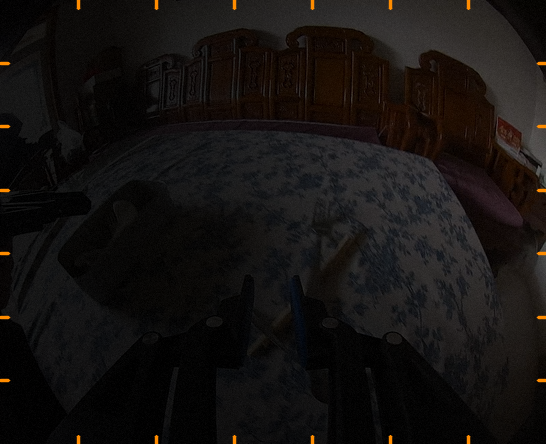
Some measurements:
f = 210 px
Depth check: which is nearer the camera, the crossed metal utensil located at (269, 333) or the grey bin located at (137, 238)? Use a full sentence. Between the crossed metal utensil located at (269, 333) and the grey bin located at (137, 238), the lens is nearest to the crossed metal utensil.
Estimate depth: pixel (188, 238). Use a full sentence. Relative to the camera, pixel (188, 238) sits at a depth of 28.7 cm.
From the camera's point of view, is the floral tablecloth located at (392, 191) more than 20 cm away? yes
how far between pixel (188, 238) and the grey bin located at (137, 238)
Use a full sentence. The distance separating pixel (188, 238) and the grey bin located at (137, 238) is roughly 7.6 cm.
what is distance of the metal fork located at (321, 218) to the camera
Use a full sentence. The metal fork located at (321, 218) appears at a camera distance of 30.4 cm.
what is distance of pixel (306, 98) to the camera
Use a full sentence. From the viewpoint of this photo, pixel (306, 98) is 104.6 cm away.
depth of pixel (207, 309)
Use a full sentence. The distance between the camera and pixel (207, 309) comes out to 20.7 cm.
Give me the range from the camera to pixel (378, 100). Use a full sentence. Pixel (378, 100) has a depth from the camera of 91.1 cm.
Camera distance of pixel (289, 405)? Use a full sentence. The z-distance from the camera to pixel (289, 405) is 13.3 cm.
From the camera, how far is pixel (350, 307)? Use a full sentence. The z-distance from the camera to pixel (350, 307) is 20.0 cm.
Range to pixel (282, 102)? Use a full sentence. The distance from the camera to pixel (282, 102) is 110.2 cm.
